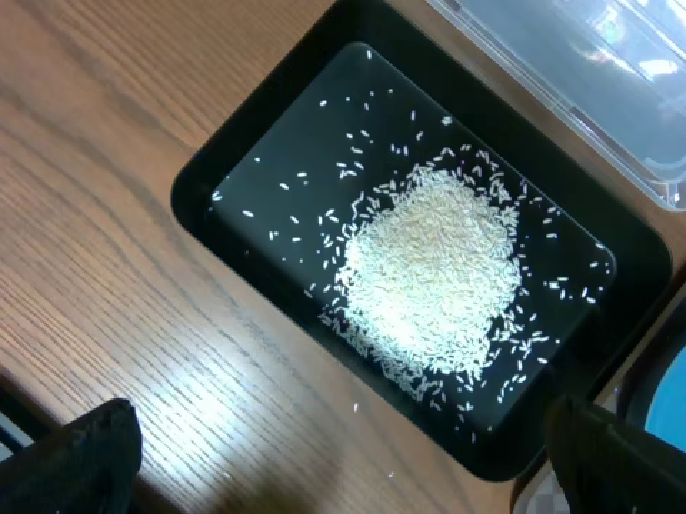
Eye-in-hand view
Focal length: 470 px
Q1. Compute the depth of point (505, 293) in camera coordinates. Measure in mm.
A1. 314 millimeters

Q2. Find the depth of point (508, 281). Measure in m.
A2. 0.315 meters

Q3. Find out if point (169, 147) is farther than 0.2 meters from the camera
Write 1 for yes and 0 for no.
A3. 1

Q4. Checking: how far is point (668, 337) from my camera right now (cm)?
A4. 32.0 centimeters

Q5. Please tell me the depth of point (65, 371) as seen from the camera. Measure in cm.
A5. 30.0 centimeters

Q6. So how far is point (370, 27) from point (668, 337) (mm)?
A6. 295 millimeters

